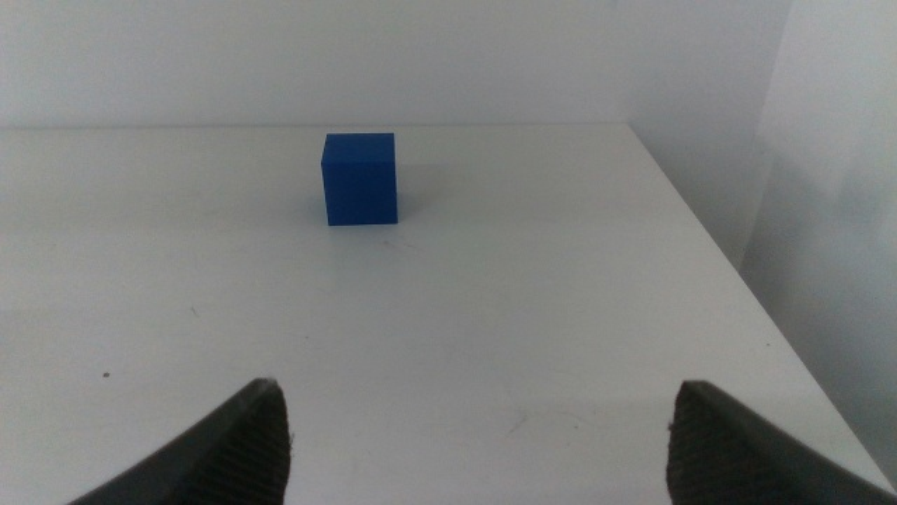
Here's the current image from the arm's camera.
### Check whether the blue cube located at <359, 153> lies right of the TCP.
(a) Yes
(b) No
b

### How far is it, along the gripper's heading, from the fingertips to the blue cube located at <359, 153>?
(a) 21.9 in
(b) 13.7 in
b

